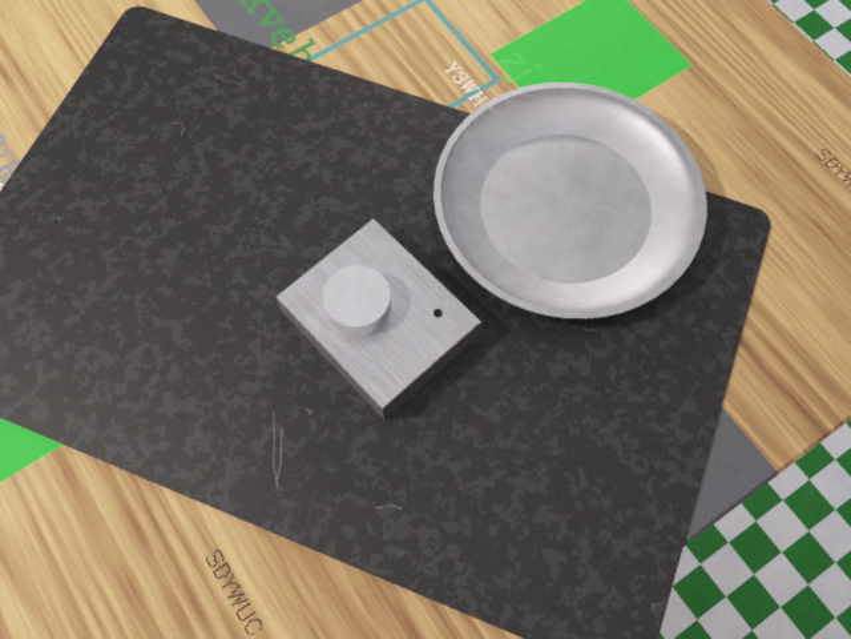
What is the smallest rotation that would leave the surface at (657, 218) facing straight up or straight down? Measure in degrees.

17

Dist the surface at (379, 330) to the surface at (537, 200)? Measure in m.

0.119

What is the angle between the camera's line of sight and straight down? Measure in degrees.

23

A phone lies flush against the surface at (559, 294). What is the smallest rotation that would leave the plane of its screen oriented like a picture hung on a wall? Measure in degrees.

69

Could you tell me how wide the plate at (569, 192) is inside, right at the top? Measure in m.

0.137

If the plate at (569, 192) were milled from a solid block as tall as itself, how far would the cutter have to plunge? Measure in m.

0.014

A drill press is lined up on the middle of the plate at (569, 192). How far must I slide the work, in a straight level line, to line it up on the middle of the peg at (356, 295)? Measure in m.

0.128

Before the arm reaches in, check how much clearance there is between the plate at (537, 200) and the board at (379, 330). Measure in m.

0.015

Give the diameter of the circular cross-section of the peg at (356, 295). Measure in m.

0.033

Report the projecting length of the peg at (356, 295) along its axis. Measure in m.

0.011

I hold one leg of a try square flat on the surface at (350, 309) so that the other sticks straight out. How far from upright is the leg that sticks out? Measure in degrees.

0

